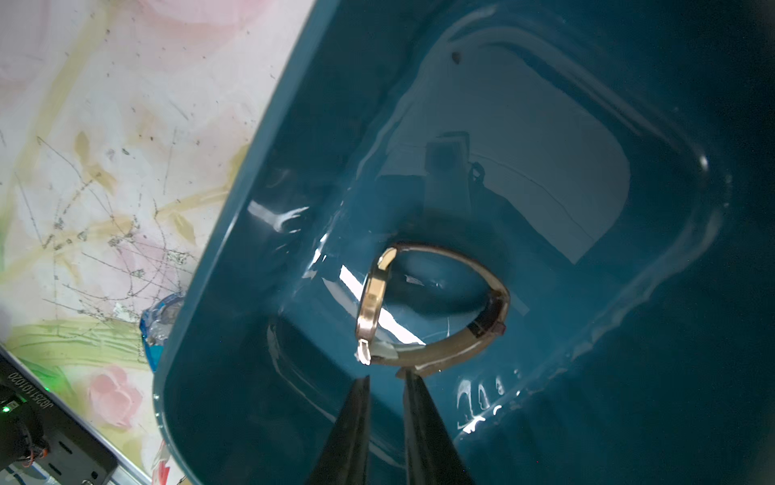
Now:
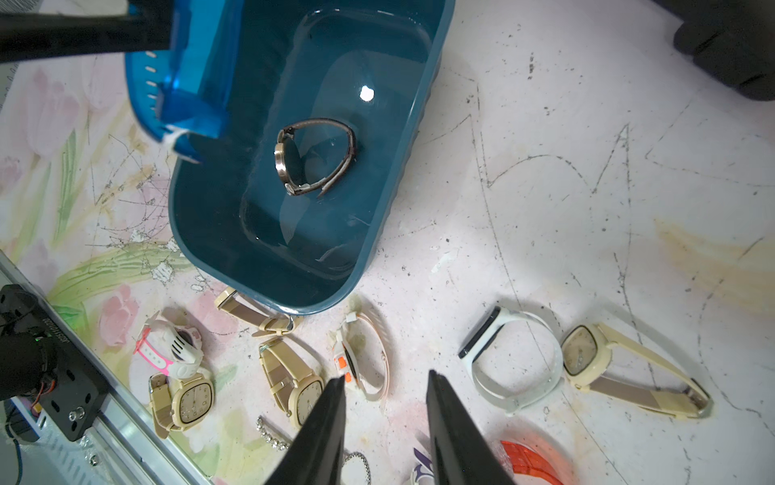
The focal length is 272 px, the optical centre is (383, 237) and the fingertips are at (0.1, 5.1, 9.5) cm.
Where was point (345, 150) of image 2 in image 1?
[478, 316]
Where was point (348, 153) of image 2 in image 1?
[485, 328]
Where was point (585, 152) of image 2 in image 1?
out of view
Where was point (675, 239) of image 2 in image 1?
out of view
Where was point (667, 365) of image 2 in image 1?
out of view
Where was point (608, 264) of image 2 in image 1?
out of view
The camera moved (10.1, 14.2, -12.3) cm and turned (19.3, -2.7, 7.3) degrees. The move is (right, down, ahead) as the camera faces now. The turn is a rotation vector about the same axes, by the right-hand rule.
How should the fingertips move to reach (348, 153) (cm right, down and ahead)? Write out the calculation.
In image 1: (485, 328)
Lens distortion: small
Without the rotation = (485, 328) rotated by (-19.3, 2.7, -7.3) degrees = (541, 432)
Parallax in y = 432 - 153 = 279 px
Pixels from centre = 432 - 237 = 195 px
Depth = (focal length * move down - pixels from centre * move ahead) / parallax = (272 * 14.2 - 195 * (-12.3)) / 279 = (3862.4 - (-2398.5)) / 279 = 6260.9 / 279 = 22.4 cm
Right of the camera ≈ -2.9 cm
Down from the camera ≈ -6.4 cm
From the fingertips = (right, down, depth) - fingertips = (-2.9, -6.4, 22.4) - (0.1, 5.1, 9.5) = (-3.0, -11.5, 12.9) cm
If I closed now, would that point be between the fingertips? no
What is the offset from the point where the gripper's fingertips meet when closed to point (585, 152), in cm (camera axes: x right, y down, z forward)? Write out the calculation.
In image 1: out of view, so can't triangulate
Depth ≈ 19.7 cm
Right of the camera ≈ 14.6 cm
Down from the camera ≈ -5.7 cm
From the fingertips = (right, down, depth) - fingertips = (14.6, -5.7, 19.7) - (0.1, 5.1, 9.5) = (14.5, -10.8, 10.2) cm
If I closed now, would that point be between the fingertips? no
